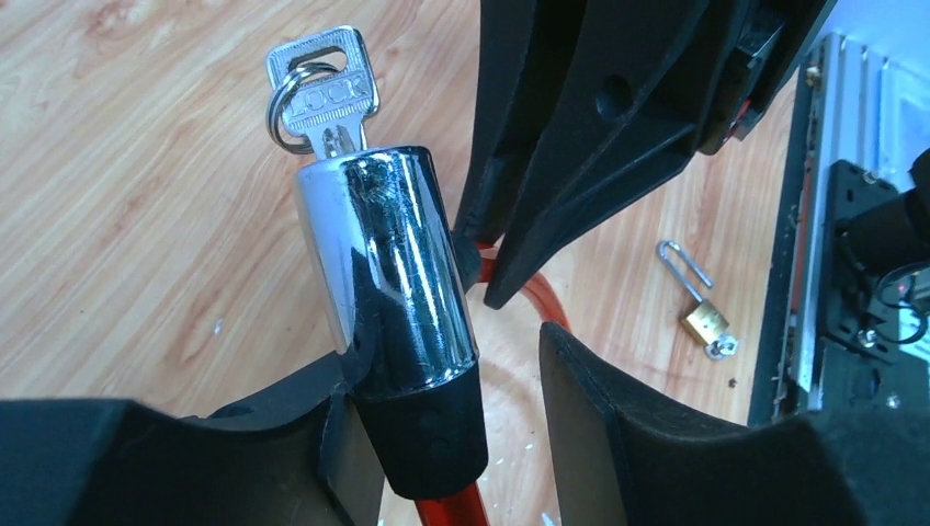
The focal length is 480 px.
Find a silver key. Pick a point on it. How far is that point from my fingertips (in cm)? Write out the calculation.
Where the fingertips would meet: at (471, 327), depth: about 14.9 cm
Silver key: at (324, 106), depth: about 8.5 cm
Ahead = object depth - fingertip depth = 8.5 - 14.9 = -6.4 cm
Right of the fingertips: about -2.6 cm
Down from the fingertips: about -4.8 cm
Straight-line distance = sqrt(ahead^2 + right^2 + down^2) = sqrt((-6.4)^2 + (-2.6)^2 + (-4.8)^2) = 8.4 cm
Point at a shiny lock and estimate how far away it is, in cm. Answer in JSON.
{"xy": [705, 323], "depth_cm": 35.4}
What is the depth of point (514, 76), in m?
0.110
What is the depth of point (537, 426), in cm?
30.6
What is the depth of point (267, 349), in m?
0.287
